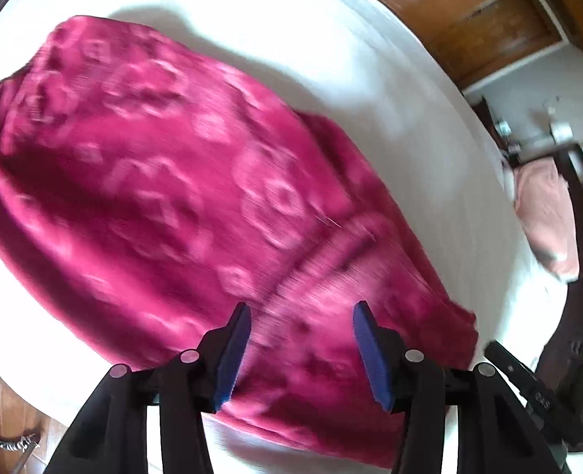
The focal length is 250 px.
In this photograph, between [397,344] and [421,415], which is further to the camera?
[397,344]

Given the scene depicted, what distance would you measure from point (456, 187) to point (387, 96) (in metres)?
0.206

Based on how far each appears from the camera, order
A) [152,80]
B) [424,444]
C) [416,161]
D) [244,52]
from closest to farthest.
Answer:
[424,444], [152,80], [244,52], [416,161]

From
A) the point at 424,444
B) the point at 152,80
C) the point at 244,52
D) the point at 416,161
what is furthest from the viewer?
the point at 416,161

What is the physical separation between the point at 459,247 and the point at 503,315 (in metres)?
0.291

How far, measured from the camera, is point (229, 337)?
0.280 feet

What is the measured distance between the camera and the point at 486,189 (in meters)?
0.452

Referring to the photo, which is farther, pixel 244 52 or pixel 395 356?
pixel 244 52

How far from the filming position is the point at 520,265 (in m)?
0.499

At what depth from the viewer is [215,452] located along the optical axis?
6.21 inches

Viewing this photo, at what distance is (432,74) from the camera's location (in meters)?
0.914

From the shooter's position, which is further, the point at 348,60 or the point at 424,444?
the point at 348,60

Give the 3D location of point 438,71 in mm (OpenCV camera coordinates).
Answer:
(800, -931, 1008)

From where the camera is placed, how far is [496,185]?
19.02 inches

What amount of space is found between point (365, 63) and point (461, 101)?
1193mm

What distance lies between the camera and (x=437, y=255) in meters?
0.338

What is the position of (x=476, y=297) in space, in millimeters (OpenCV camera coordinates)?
(354, 115, 383)

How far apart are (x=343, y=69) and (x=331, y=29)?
4.06 inches

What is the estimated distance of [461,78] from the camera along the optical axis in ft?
7.283

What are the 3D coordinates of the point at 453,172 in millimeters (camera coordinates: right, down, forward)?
(297, -122, 390)

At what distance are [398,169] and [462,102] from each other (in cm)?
130.2

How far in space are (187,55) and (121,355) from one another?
0.820 feet

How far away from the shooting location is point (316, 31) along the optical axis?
302 millimetres
